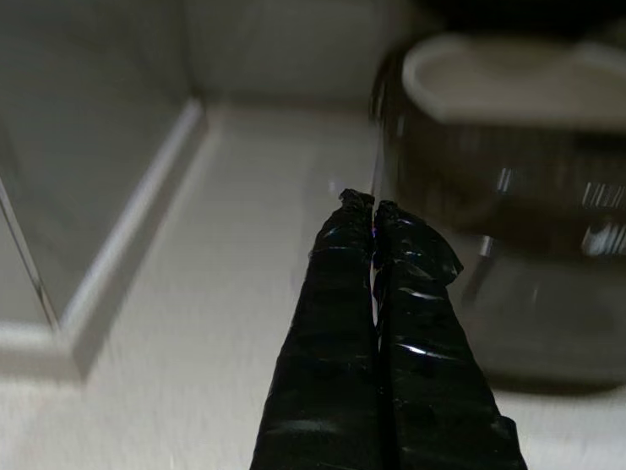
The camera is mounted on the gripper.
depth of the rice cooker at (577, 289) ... 32.5 cm
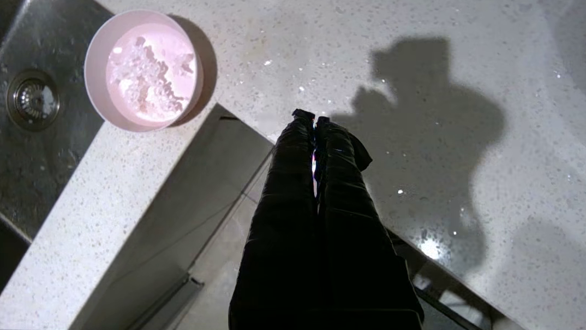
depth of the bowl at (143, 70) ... 36.3 cm
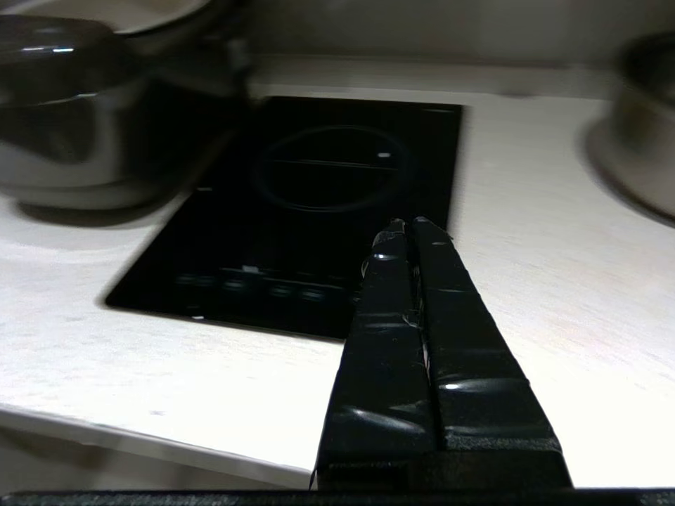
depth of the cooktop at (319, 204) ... 48.4 cm
